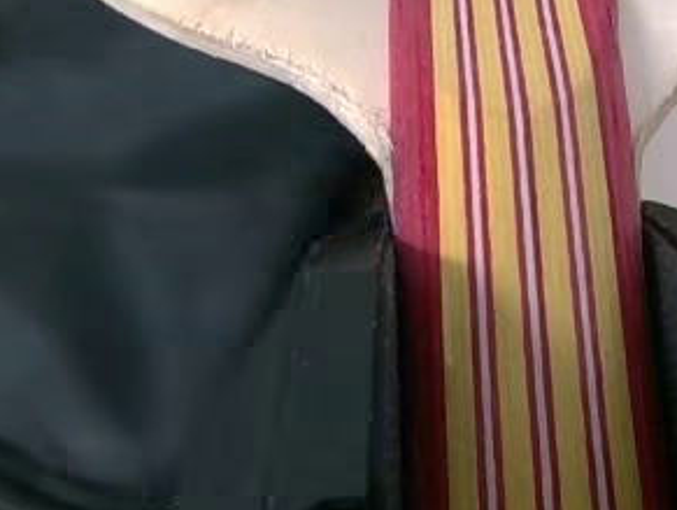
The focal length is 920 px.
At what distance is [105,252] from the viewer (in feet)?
0.657

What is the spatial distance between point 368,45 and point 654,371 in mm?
49

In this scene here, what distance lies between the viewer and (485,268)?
3.29 inches

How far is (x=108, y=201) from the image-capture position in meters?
0.204

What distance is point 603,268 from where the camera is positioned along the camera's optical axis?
8.2 centimetres

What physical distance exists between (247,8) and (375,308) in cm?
4.9

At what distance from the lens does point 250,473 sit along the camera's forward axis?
64mm

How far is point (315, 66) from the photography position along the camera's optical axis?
0.344ft

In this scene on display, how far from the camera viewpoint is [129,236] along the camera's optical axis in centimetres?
19.9

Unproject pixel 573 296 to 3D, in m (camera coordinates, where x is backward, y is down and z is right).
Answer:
(-0.081, 0.004, 0.021)

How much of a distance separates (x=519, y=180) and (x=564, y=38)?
0.020m

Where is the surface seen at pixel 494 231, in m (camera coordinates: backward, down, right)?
(-0.085, -0.002, 0.015)

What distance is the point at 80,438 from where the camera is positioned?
0.190 meters

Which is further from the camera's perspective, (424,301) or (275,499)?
(424,301)

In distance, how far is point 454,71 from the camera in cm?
9.5

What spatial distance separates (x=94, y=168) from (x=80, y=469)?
6.4 centimetres

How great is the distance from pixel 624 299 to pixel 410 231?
0.021 m

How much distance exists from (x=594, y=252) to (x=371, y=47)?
37 millimetres

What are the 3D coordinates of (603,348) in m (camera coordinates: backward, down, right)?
(-0.079, 0.008, 0.023)
